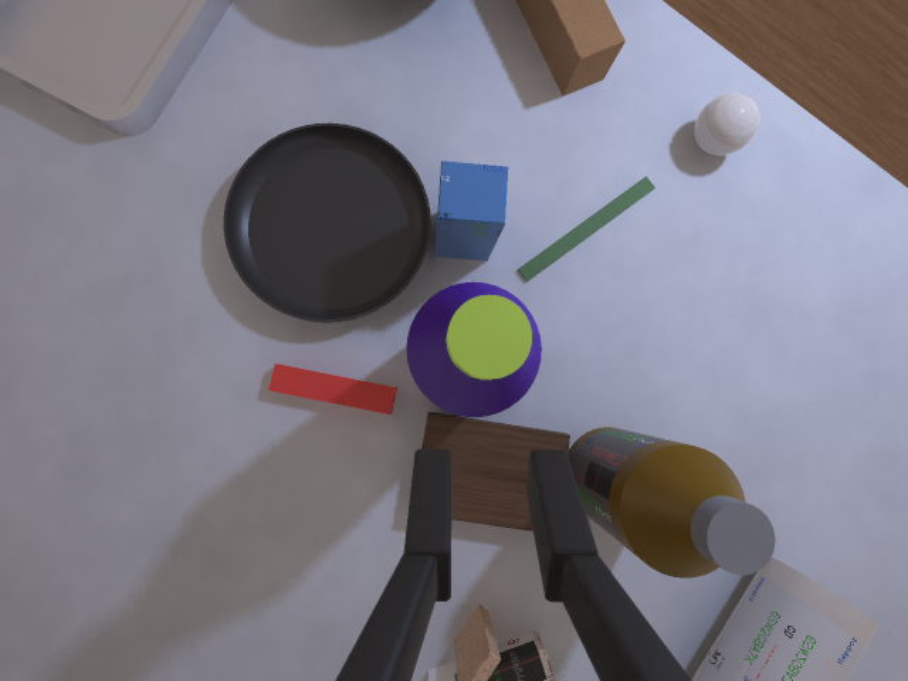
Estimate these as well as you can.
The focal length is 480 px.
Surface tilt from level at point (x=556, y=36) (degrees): 90°
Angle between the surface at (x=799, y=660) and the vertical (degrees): 63°
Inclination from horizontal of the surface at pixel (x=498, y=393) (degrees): 63°
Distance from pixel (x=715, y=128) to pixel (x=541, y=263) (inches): 6.2 inches
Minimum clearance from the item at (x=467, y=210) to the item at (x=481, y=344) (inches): 1.8 inches
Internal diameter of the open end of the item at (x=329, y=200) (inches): 5.6 inches
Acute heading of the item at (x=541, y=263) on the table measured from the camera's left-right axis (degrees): 36°
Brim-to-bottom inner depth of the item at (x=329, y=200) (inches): 0.6 inches
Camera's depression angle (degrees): 84°
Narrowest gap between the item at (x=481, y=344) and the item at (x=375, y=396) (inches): 0.6 inches
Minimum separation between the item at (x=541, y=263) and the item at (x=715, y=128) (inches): 1.8 inches
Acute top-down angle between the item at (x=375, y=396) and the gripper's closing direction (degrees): 11°
